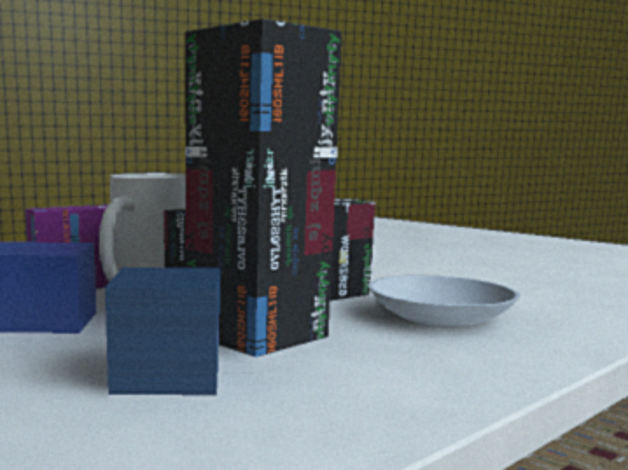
Is it the block located at (x=27, y=287) or the point at (x=345, y=318) that's farther from the camera?
the point at (x=345, y=318)

Give me the depth of the point at (x=209, y=217). A rough figure will do. Say it as you would aloud.
forty-six centimetres

How much distance separates the camera from the box located at (x=263, y=177)? A rough figure will do. Say it as you would aloud.
forty-three centimetres

Based on this photo, what's the distance between the block located at (x=27, y=287) and the box located at (x=263, y=177)? A rough figure will do. Say it as you would aloud.
nineteen centimetres

Determine whether the point at (x=200, y=299) is positioned farther from the camera than the point at (x=334, y=243).
no

